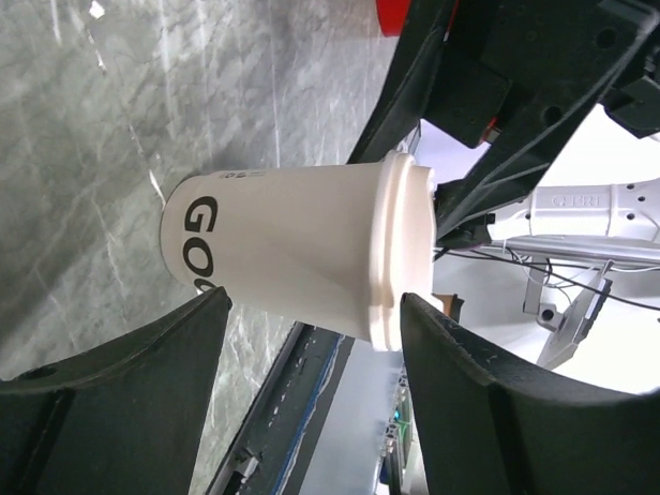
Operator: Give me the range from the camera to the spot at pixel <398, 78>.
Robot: Its depth is about 211 millimeters.
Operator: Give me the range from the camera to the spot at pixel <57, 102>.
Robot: Its depth is about 149 millimeters.
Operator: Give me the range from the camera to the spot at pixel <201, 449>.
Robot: Its depth is about 254 millimeters.
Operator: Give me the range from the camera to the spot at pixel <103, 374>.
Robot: Its depth is about 75 millimeters.
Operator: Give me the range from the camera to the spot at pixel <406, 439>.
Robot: Its depth is about 1024 millimeters.
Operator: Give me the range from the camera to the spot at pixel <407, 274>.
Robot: Its depth is about 170 millimeters.
